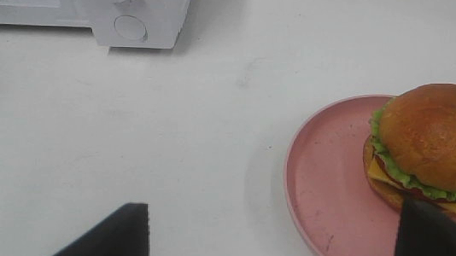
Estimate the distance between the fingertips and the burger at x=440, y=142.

23.6 centimeters

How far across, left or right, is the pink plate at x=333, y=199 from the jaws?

Right: 6.0 centimeters

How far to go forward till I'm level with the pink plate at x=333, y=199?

23.9 centimeters

